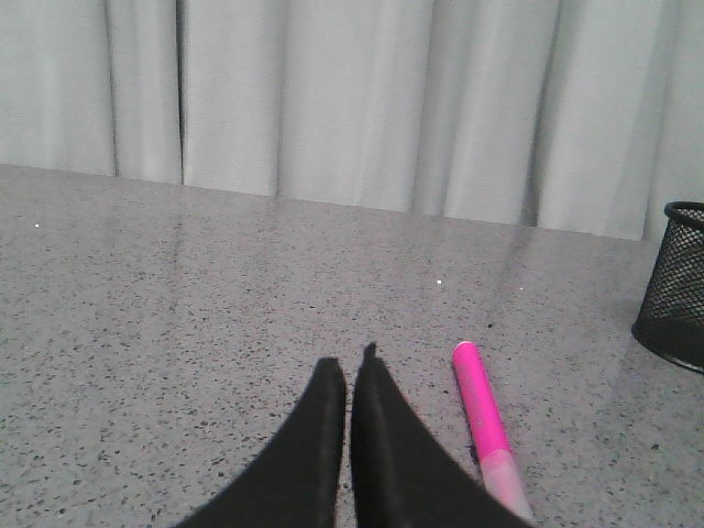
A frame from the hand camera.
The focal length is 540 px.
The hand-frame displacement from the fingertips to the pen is 64 mm right, 100 mm down and 85 mm forward.
